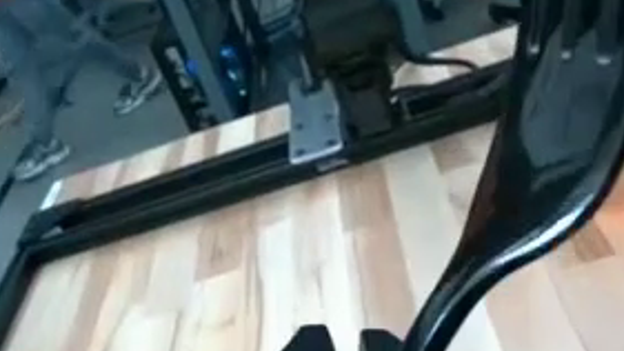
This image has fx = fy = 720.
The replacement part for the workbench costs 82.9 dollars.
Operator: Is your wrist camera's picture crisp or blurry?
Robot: The picture is rather blurry, with little fine detail.
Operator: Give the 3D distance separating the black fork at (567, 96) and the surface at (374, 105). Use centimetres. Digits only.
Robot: 57.5
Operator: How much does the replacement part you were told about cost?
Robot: 82.9 dollars
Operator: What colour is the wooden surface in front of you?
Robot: Light brown and tan
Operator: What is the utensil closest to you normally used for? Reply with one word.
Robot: Eating
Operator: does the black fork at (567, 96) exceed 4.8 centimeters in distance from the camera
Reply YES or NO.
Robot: YES
